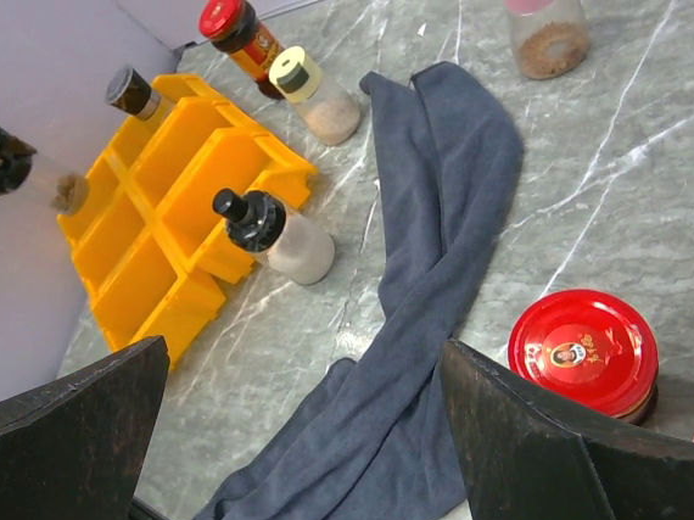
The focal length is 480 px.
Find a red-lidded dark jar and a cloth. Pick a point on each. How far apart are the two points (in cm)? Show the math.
Red-lidded dark jar: at (230, 24), depth ~ 55.5 cm
Cloth: at (361, 469), depth ~ 41.0 cm
Gap in the image plane ~ 48.3 cm
Depth gap = 55.5 - 41.0 = 14.5 cm
Total distance = sqrt(gap in the image plane**2 + depth gap**2) = sqrt(48.3**2 + 14.5**2) = 50.4 cm
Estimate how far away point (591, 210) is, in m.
0.383
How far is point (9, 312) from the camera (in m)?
0.748
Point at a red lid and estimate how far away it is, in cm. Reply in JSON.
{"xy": [582, 344], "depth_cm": 23.3}
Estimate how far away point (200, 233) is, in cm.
63.6
